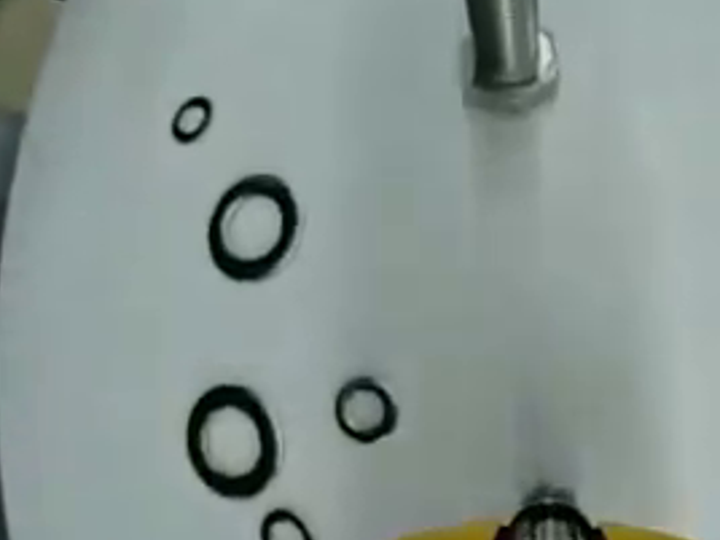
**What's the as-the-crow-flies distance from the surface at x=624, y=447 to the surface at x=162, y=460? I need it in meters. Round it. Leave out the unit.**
0.15

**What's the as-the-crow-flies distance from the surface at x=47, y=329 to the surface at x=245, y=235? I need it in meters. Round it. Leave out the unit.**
0.10

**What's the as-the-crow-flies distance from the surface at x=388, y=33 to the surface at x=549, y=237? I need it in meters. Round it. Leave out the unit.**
0.09

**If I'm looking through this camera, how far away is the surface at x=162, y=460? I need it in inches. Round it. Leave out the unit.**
7

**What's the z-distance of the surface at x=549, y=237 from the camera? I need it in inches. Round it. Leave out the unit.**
6

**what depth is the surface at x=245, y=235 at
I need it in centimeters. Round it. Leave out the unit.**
19

